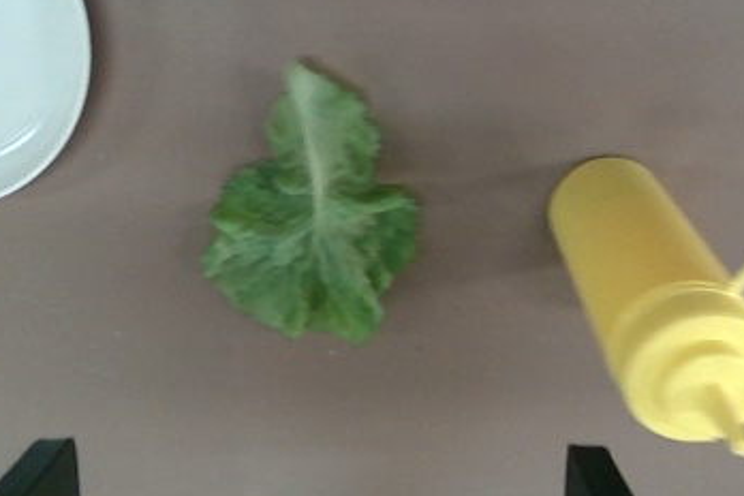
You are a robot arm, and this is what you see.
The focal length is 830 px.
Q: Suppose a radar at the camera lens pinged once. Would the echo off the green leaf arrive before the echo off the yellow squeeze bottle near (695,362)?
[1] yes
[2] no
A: [2]
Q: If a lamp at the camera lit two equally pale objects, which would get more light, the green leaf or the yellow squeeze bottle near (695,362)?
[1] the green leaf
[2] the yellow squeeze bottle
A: [2]
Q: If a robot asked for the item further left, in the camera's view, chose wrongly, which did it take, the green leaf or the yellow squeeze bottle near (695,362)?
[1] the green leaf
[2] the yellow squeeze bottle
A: [2]
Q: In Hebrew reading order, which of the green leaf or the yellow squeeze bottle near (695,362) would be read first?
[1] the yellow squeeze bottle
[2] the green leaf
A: [1]
